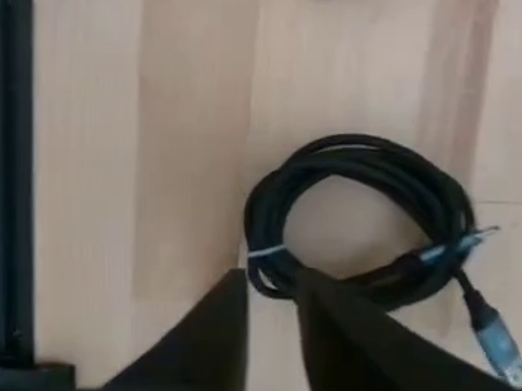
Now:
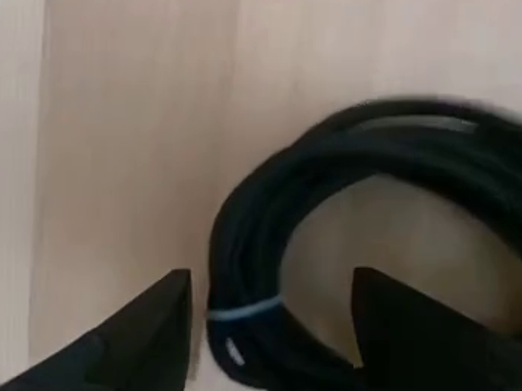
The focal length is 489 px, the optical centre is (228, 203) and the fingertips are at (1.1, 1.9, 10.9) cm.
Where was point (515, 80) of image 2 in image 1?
[400, 120]
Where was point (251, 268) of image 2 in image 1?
[269, 231]
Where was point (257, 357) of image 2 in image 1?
[278, 278]
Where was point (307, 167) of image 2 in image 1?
[296, 173]
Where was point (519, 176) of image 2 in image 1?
[401, 174]
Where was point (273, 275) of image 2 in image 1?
[280, 234]
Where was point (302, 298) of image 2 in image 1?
[297, 244]
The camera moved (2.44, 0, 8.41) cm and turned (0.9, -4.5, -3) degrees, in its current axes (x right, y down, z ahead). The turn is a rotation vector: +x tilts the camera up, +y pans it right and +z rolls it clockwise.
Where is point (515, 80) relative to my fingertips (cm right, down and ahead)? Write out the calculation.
In image 1: (400, 120)
Lens distortion: small
Corrected for the turn = (400, 120) rotated by (-0.9, 4.5, 3) degrees = (448, 136)
Shift in x = 448 − 515 = -67 px
Pixels from centre = 448 − 228 = 220 px
Depth = (focal length × move right − pixels from centre × move ahead) / shift = (489 × 2.44 − 220 × 8.41) / (-67) = (1193.16 − 1850.2) / (-67) = -657.04 / (-67) = 9.8 cm
Right of the camera = (x − centre x) × depth / focal length = (515 − 228) × 9.8 / 489 = 5.8 cm
Down from the camera = (y − centre y) × depth / focal length = (80 − 203) × 9.8 / 489 = -2.5 cm
Offset = (right, down, depth) − fingertips = (5.8, -2.5, 9.8) − (1.1, 1.9, 10.9) = (4.7, -4.4, -1.1) cm
If I closed now, would that point be between the fingertips? no
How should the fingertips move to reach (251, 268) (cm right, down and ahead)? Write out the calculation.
In image 1: (269, 231)
Lens distortion: small
Corrected for the turn = (269, 231) rotated by (-0.9, 4.5, 3) degrees = (306, 242)
Shift in x = 306 − 251 = 55 px
Pixels from centre = 306 − 228 = 78 px
Depth = (focal length × move right − pixels from centre × move ahead) / shift = (489 × 2.44 − 78 × 8.41) / 55 = (1193.16 − 655.98) / 55 = 537.18 / 55 = 9.8 cm
Right of the camera = (x − centre x) × depth / focal length = (251 − 228) × 9.8 / 489 = 0.5 cm
Down from the camera = (y − centre y) × depth / focal length = (268 − 203) × 9.8 / 489 = 1.3 cm
Offset = (right, down, depth) − fingertips = (0.5, 1.3, 9.8) − (1.1, 1.9, 10.9) = (-0.6, -0.6, -1.1) cm
If I closed now, would that point be between the fingertips? yes
